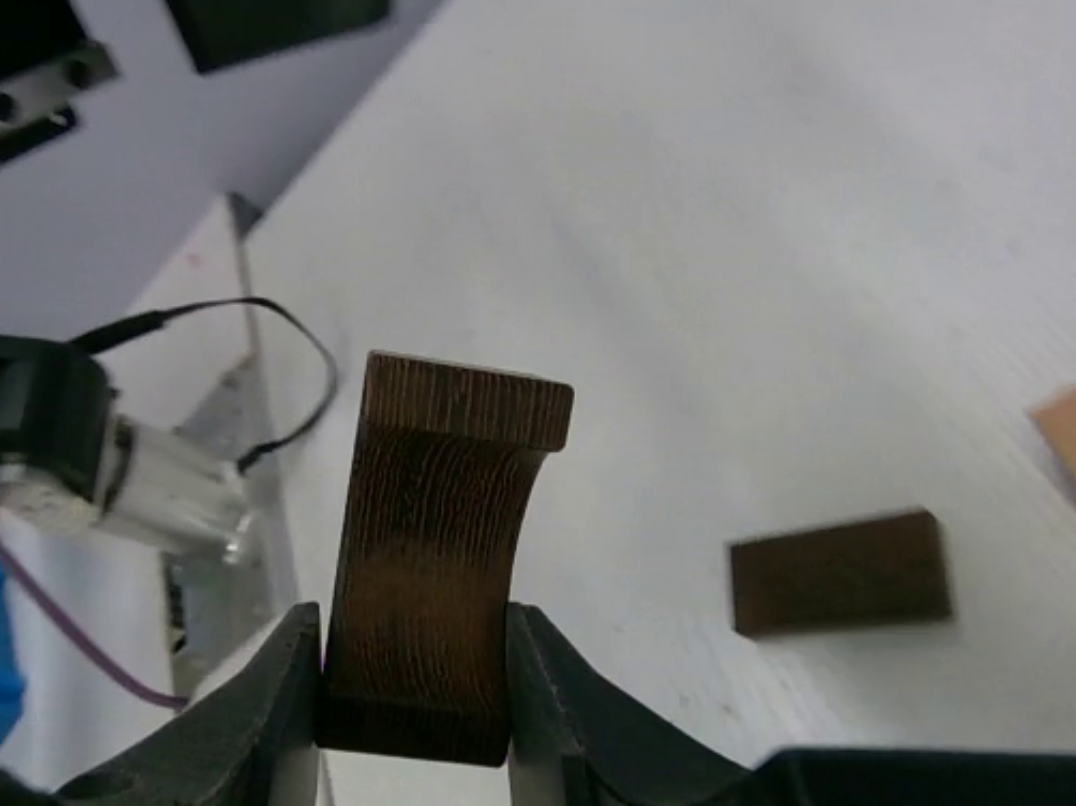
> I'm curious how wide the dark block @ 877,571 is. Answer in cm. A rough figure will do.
Around 3 centimeters, I'd say.
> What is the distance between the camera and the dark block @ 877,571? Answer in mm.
Around 236 millimeters.
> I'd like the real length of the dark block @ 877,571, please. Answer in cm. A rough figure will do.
Around 6 centimeters long.
